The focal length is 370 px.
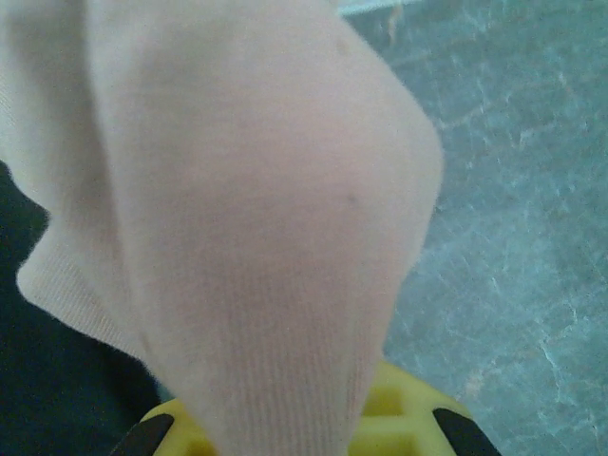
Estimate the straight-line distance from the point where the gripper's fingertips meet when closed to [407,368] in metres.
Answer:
0.228

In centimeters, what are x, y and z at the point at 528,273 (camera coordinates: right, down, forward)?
(18.2, 3.5, 29.5)

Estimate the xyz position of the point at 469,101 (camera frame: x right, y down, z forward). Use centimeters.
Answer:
(14.9, -11.2, 32.5)

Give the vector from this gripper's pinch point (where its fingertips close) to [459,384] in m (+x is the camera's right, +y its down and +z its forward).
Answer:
(0.122, 0.085, 0.192)

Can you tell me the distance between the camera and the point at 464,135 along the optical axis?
0.320m

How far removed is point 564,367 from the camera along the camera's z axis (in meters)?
0.280

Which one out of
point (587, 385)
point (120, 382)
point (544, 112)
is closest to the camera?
point (120, 382)

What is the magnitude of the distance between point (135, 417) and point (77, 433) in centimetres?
3.2

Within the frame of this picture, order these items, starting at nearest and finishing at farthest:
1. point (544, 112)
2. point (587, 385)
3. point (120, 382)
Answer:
1. point (120, 382)
2. point (587, 385)
3. point (544, 112)

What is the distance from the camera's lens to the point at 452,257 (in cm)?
30.3

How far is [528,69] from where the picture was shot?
1.064ft

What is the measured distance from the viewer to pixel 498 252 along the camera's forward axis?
11.81 inches

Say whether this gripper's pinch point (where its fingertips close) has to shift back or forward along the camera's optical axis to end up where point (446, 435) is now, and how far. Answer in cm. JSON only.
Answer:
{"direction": "back", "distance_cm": 3.8}

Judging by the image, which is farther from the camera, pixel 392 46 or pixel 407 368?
pixel 392 46

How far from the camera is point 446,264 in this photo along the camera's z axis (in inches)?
11.91

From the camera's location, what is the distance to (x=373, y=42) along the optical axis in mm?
345

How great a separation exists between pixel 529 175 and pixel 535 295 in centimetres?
9.9

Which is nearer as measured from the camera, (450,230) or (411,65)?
(450,230)

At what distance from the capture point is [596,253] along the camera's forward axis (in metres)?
0.292

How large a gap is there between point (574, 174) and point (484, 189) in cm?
7.3

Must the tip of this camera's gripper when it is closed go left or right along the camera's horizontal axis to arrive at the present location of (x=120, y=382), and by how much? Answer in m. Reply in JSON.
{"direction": "left", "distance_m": 0.113}

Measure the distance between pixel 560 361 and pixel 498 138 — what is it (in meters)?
0.184

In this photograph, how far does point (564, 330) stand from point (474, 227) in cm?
10.2

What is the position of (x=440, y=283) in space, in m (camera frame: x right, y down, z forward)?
(0.114, 0.044, 0.300)

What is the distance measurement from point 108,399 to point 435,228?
26.5cm

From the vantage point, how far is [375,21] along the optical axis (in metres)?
0.349
